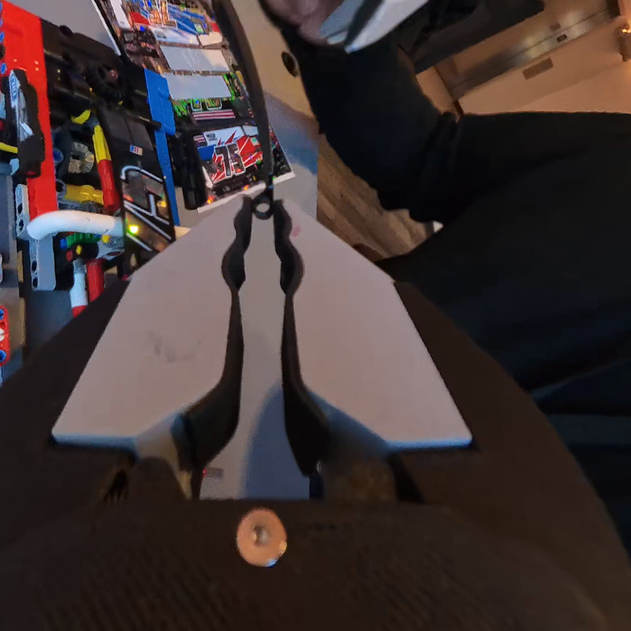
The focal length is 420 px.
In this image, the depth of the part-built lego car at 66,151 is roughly 18.0cm.
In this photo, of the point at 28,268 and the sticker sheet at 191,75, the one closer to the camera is the point at 28,268.
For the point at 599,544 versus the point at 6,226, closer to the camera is the point at 599,544.
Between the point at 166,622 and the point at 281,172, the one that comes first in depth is the point at 166,622.
